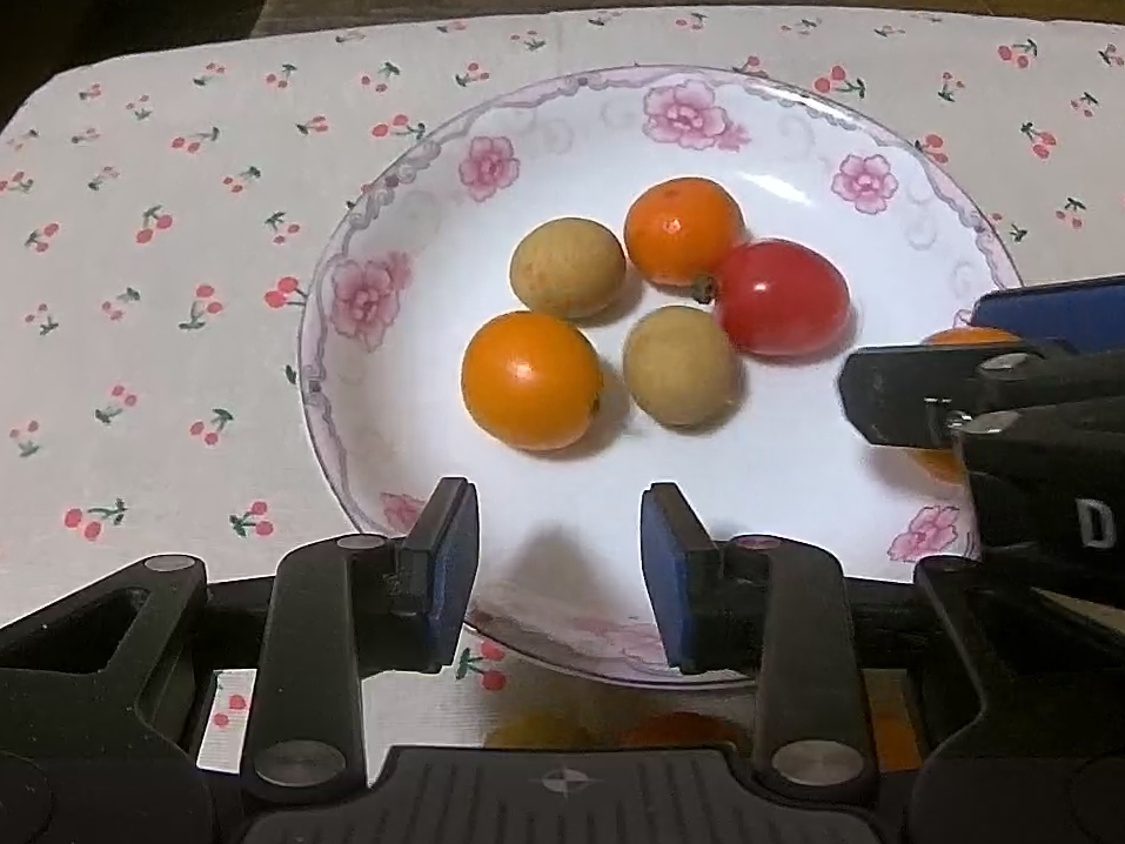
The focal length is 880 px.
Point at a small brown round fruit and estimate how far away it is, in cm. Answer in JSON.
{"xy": [569, 263], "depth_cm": 23.4}
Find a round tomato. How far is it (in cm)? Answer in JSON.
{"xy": [778, 295], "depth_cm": 22.1}
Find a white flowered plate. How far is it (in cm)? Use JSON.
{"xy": [413, 268], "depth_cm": 24.8}
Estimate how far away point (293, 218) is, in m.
0.289
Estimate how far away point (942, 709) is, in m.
0.078
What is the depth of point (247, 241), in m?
0.282
